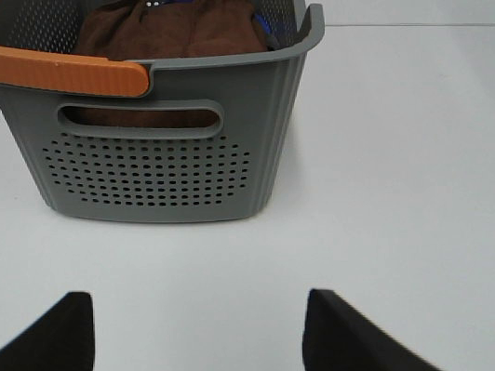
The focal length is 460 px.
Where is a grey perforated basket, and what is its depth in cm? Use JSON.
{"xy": [123, 174], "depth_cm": 38.6}
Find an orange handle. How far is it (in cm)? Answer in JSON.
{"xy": [72, 73], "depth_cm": 29.9}
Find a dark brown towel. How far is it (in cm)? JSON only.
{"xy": [123, 30], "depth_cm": 48.1}
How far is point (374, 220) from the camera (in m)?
0.454
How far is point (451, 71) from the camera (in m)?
0.618
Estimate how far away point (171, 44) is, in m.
0.468
